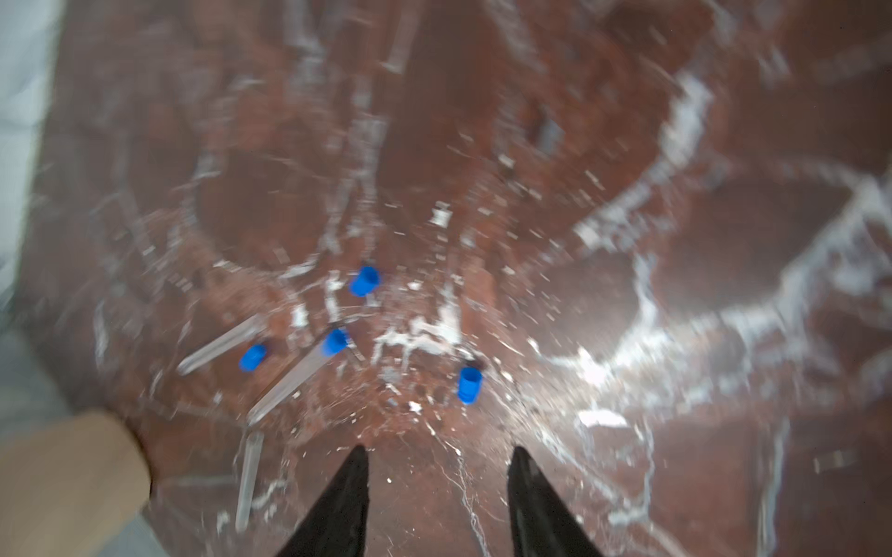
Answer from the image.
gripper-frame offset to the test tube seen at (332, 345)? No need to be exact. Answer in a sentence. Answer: It's 8 cm left, 7 cm down and 14 cm forward in the gripper's frame.
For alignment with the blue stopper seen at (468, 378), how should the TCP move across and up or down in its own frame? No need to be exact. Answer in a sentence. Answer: Shift 2 cm right and 7 cm down.
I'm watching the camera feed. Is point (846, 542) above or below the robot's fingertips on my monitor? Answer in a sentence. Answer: In the image, point (846, 542) is below the robot's fingertips.
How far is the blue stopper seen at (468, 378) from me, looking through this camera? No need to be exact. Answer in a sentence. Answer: The depth is 23 cm.
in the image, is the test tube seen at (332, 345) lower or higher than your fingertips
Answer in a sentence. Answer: In the image, the test tube seen at (332, 345) appears higher than the fingertips.
